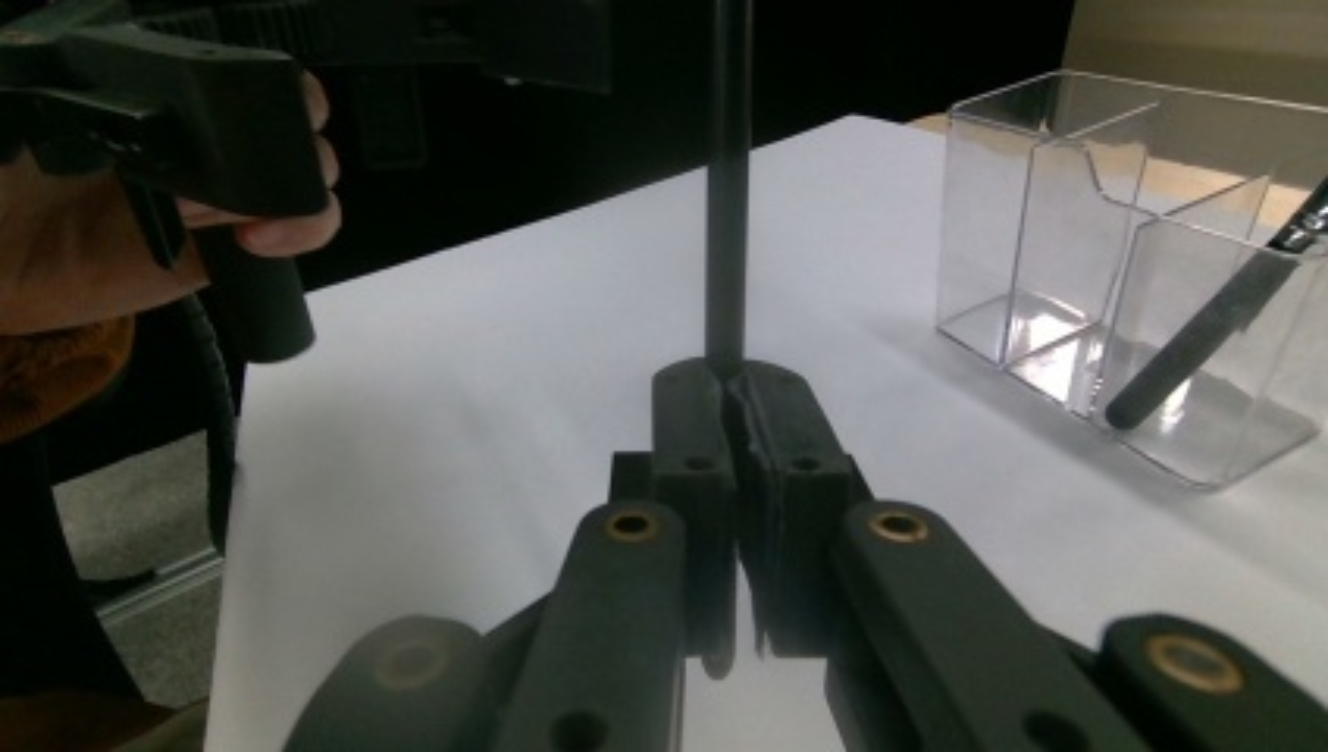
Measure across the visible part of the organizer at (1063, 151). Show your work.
Actual span ≈ 12.7 cm
Opposite edges: (1126, 441), (1148, 82)
Apparent span = sqrt((1148 - 1126)^2 + (441 - 82)^2) = 360 px
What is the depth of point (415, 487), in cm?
28.7
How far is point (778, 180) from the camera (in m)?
0.486
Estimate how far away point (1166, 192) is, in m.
0.241
